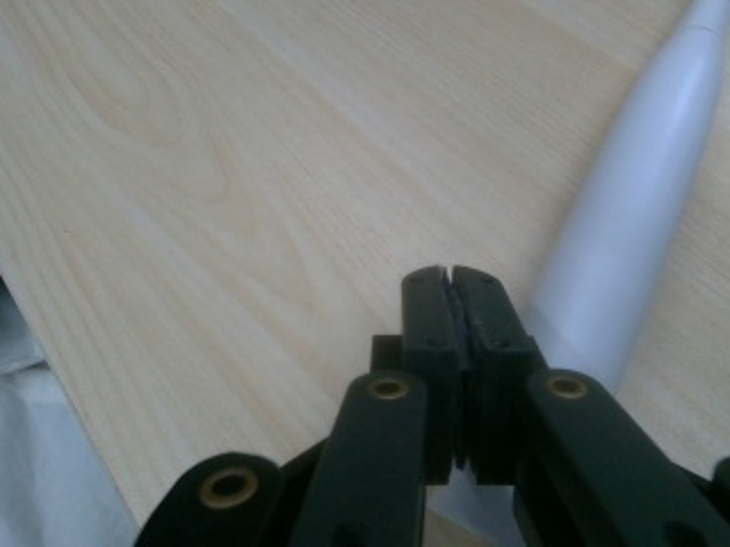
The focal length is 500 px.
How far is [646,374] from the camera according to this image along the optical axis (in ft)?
0.38

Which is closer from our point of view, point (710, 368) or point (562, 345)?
point (562, 345)

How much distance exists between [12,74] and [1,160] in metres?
0.04

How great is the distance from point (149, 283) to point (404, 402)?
0.10 meters

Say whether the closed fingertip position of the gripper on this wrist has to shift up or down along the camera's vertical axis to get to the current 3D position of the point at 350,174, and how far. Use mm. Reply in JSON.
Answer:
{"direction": "up", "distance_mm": 37}

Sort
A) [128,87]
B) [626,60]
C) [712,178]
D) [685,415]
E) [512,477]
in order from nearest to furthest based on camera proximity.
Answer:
[512,477] < [685,415] < [712,178] < [626,60] < [128,87]

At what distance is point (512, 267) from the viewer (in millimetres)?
133

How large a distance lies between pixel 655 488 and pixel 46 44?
23.9 cm

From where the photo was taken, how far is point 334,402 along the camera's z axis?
12.4 centimetres

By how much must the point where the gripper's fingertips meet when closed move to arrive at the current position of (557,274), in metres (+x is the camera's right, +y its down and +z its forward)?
(0.031, -0.006, 0.009)

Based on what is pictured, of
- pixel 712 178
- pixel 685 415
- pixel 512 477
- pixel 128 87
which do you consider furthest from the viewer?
pixel 128 87

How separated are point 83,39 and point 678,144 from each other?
213 mm

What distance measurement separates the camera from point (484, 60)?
0.17m

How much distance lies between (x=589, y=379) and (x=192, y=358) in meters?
0.10

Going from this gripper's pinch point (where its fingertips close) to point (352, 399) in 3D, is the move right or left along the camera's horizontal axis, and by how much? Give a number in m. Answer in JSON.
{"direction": "left", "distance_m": 0.019}

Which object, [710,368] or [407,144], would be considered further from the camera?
[407,144]

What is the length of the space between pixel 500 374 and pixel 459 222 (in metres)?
0.07

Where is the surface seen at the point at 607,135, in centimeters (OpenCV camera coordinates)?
(7.4, -4.2, 14.6)

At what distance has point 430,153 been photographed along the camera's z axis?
153 mm

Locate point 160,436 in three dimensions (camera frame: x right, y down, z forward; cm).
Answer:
(-5.0, 4.0, 12.6)

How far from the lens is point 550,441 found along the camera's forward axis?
0.195 feet

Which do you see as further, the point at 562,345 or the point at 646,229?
the point at 646,229

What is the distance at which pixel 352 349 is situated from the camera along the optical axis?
5.06 inches

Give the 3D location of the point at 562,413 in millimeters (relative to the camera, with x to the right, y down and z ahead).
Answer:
(26, 18, 62)

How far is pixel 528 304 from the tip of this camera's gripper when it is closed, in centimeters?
2.3

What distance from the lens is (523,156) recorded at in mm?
148

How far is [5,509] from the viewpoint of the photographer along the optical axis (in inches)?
8.27
